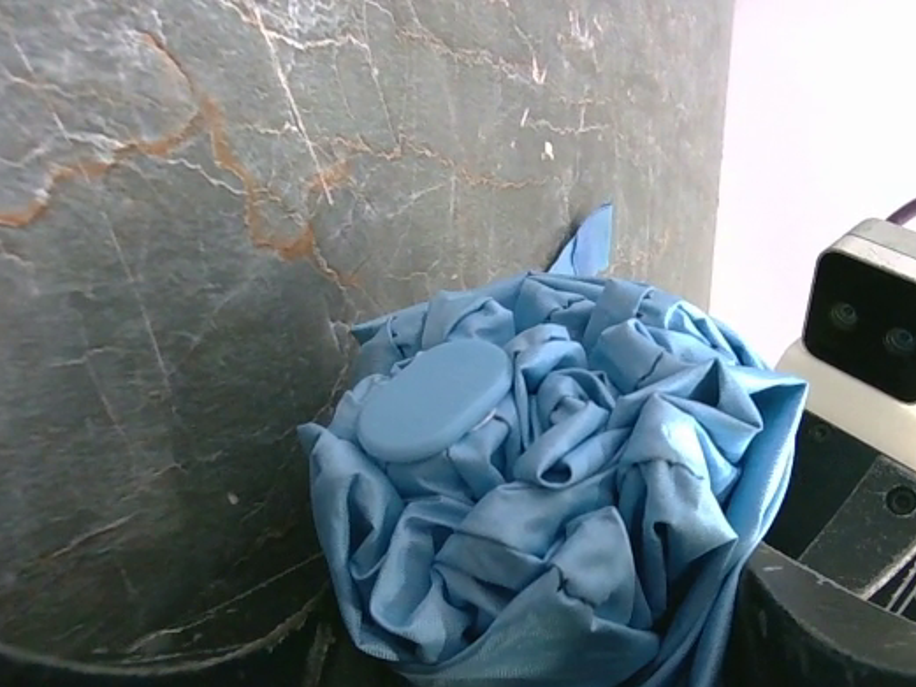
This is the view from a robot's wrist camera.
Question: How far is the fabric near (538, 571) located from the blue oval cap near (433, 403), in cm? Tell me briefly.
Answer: Somewhere around 2.7 centimetres.

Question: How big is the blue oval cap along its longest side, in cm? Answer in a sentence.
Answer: I'd put the blue oval cap at 2.4 centimetres.

